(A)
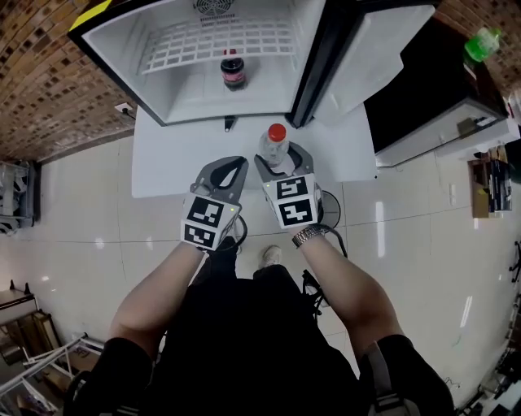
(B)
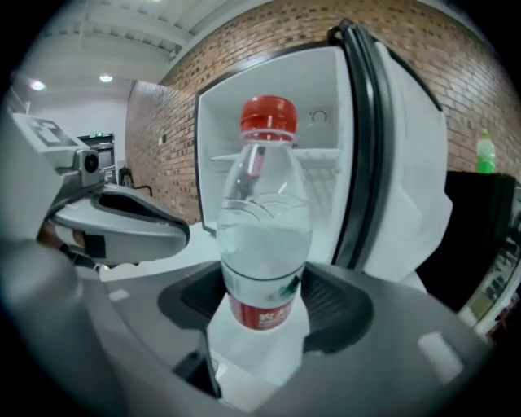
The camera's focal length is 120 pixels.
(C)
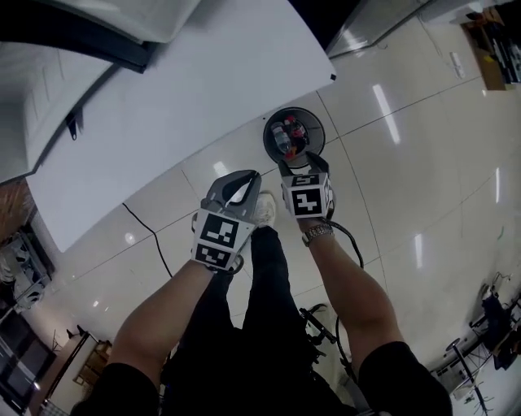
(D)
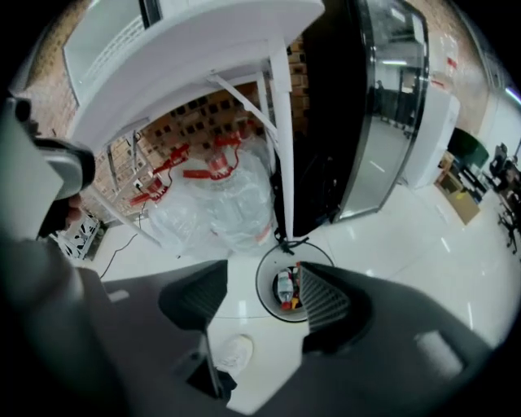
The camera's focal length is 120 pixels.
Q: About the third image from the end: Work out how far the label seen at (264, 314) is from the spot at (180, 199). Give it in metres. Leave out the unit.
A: 1.478
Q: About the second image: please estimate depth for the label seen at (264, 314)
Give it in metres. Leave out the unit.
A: 0.067
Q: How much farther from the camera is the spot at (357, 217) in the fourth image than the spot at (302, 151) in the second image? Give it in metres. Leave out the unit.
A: 0.382
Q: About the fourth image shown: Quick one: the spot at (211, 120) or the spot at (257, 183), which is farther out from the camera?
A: spot at (211, 120)
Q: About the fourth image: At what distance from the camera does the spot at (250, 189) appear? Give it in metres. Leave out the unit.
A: 0.323
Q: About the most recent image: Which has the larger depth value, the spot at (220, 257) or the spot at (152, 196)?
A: spot at (220, 257)
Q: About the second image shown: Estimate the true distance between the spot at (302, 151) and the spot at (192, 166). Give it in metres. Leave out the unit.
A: 1.047
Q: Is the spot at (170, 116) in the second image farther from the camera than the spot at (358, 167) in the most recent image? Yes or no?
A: yes
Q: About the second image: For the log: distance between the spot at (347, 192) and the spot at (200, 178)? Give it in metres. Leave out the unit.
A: 0.368
